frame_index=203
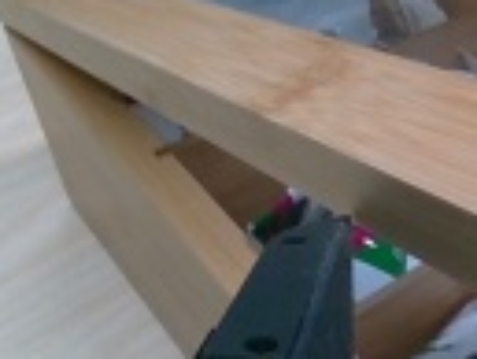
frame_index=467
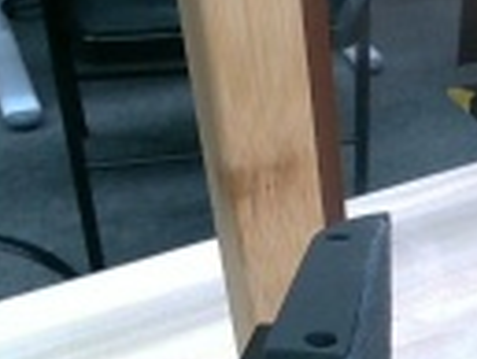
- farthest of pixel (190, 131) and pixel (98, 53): Pixel (190, 131).
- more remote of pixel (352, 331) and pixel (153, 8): Pixel (153, 8).
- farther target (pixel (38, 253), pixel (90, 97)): Pixel (90, 97).
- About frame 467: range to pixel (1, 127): 1683 mm.
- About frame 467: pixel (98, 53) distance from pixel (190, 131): 549 mm.
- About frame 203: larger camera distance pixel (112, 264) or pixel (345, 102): Pixel (112, 264).
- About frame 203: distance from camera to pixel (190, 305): 213 mm.
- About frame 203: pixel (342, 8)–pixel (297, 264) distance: 182 mm.
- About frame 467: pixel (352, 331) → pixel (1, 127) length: 1665 mm.
